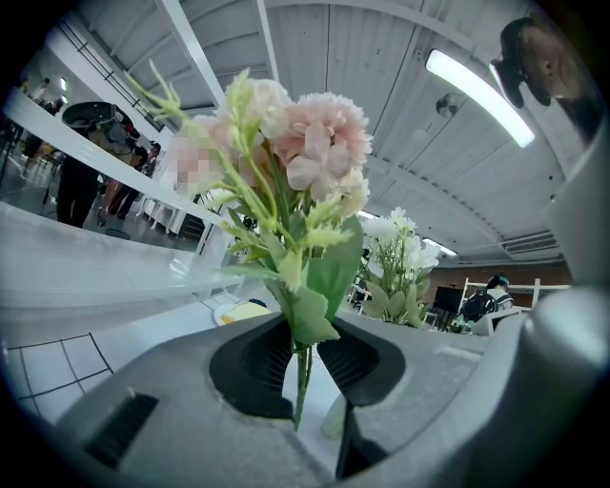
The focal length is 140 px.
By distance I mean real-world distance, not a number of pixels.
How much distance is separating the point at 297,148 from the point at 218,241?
169.0 centimetres

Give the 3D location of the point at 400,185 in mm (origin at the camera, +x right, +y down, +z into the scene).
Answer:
(1788, -1027, 2289)

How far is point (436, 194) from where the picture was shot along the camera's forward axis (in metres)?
1.93

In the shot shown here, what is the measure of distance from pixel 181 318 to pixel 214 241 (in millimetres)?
1393

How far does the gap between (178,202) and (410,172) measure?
2.87 meters

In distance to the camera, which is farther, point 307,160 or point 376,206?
point 376,206

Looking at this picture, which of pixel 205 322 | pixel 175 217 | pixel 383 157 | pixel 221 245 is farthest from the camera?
pixel 175 217

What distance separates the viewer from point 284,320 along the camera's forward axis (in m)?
0.09

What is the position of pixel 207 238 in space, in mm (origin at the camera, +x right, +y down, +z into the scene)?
(-1076, -18, 1409)

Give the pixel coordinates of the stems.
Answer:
(302, 367)

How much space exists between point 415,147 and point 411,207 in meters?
1.60

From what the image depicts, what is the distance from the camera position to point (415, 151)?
1.53 metres

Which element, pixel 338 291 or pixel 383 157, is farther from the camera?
pixel 383 157

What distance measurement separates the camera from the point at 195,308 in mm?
323

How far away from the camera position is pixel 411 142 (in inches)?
55.08

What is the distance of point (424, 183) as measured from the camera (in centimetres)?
193.1

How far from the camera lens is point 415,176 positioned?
1.94 meters

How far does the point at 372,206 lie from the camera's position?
11.048ft
